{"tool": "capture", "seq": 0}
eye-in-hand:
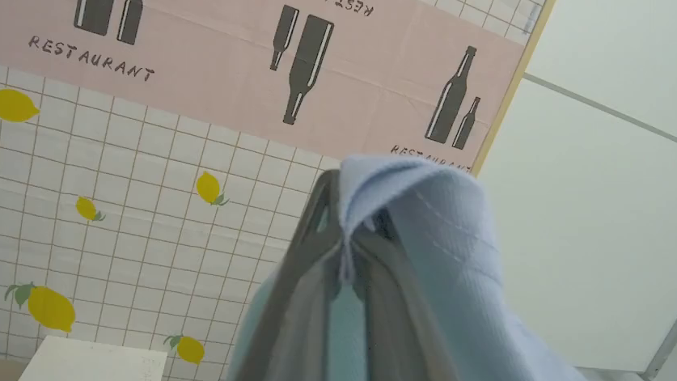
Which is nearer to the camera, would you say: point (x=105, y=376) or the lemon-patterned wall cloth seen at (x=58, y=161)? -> the lemon-patterned wall cloth seen at (x=58, y=161)
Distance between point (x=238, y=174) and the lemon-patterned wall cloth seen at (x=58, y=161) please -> 11.1 inches
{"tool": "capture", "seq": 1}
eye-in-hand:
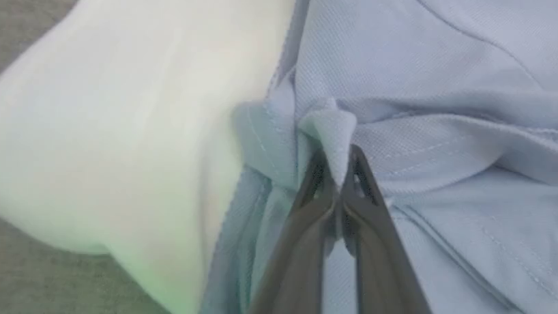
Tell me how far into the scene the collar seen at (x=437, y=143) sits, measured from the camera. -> 4.4 inches
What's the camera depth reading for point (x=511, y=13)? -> 5.9 inches
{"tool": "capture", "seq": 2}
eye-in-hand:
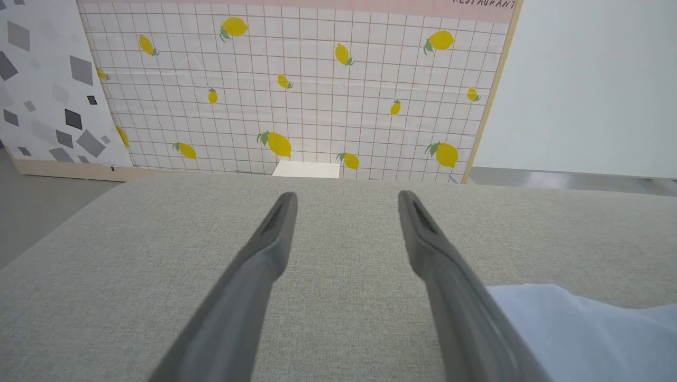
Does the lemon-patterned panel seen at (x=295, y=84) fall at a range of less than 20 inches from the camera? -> no
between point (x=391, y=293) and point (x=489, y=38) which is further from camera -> point (x=489, y=38)
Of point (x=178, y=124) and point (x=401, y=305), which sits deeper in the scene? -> point (x=178, y=124)
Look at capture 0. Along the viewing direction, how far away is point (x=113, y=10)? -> 21.2 inches
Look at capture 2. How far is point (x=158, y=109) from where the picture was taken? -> 33.7 inches
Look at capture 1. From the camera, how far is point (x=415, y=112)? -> 4.6 inches
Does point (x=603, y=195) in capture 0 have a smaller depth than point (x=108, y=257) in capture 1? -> no
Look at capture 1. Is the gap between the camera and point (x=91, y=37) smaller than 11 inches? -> yes
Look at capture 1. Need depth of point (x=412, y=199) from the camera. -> 4.6 inches
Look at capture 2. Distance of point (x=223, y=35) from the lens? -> 29.0 inches
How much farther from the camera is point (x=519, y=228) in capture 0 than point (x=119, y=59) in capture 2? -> 13.2 inches
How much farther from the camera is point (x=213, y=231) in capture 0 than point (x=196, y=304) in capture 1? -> 23.8 inches
